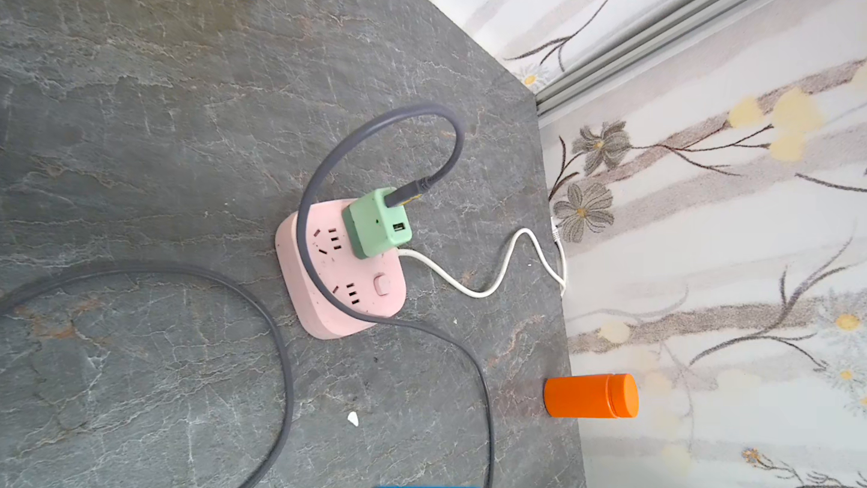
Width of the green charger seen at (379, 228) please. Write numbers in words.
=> Five centimetres
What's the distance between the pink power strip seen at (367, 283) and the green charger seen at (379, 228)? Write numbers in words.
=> Five centimetres
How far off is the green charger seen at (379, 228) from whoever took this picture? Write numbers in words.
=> Thirty centimetres
